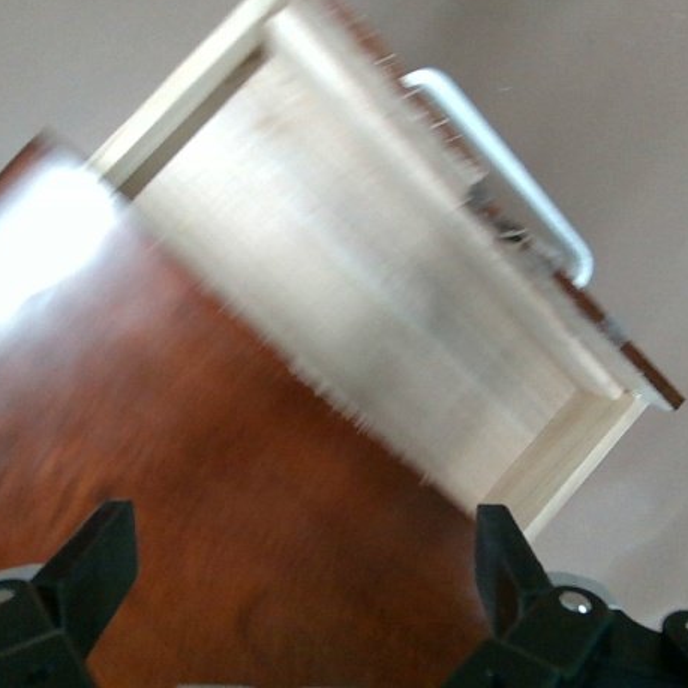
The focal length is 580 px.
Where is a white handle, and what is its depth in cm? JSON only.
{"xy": [459, 114], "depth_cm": 32.7}
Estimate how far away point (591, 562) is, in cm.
56.7
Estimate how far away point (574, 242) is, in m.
0.35
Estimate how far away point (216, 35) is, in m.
0.28
